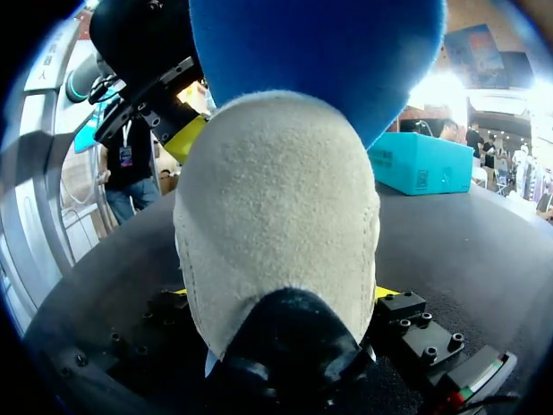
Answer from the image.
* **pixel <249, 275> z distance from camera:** 4.8 cm
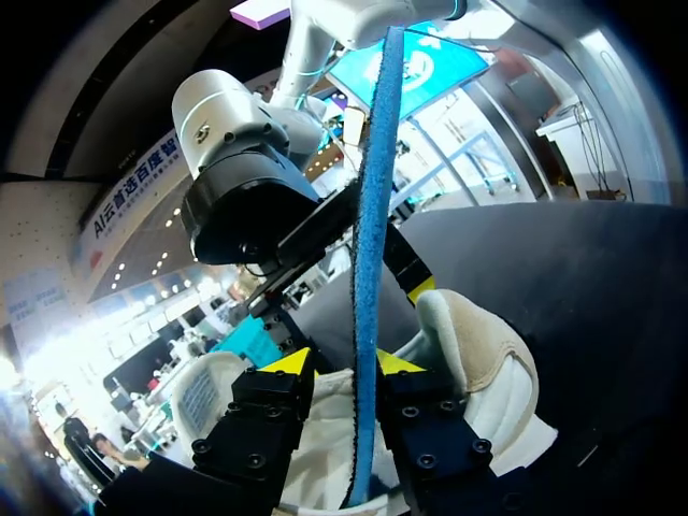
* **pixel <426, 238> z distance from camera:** 56.4 cm
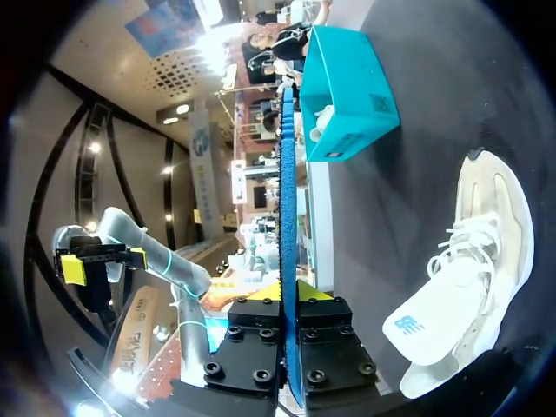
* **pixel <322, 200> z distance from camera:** 134.5 cm
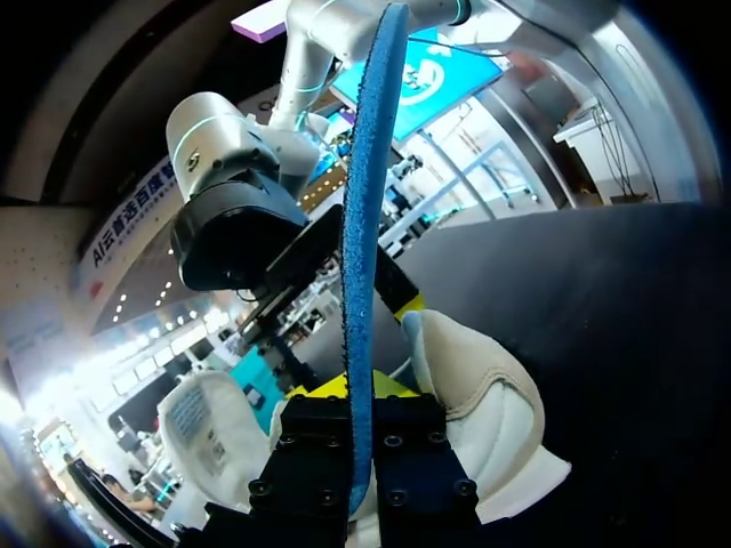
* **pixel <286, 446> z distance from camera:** 6.2 cm
